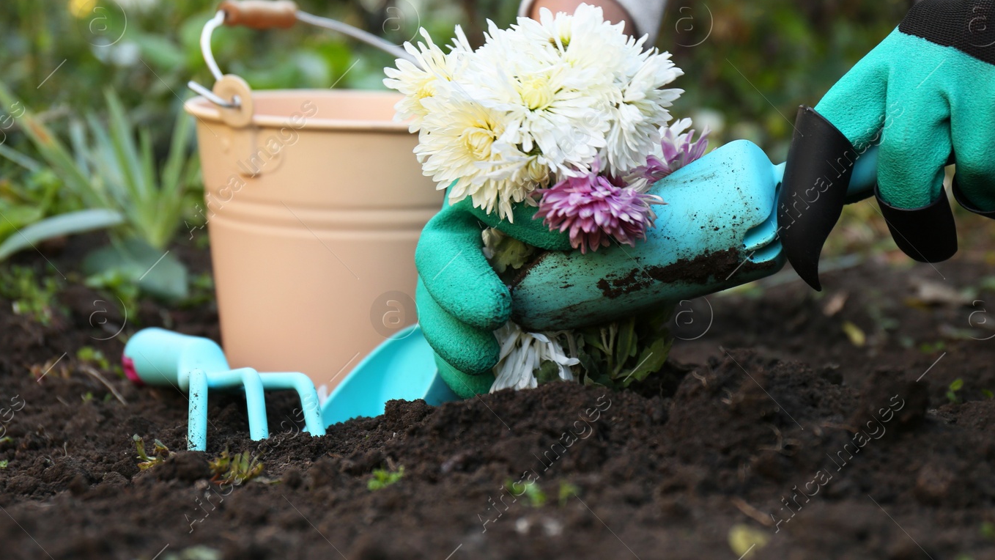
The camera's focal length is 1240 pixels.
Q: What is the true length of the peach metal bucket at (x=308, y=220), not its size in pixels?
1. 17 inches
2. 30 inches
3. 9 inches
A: 3
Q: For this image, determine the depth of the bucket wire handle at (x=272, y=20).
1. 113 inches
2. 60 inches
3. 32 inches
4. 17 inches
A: 3
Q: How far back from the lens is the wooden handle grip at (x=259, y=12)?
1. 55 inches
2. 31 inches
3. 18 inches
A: 2
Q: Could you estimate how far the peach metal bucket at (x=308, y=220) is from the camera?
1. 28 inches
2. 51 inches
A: 1
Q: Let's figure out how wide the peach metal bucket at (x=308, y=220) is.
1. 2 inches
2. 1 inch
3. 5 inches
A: 3
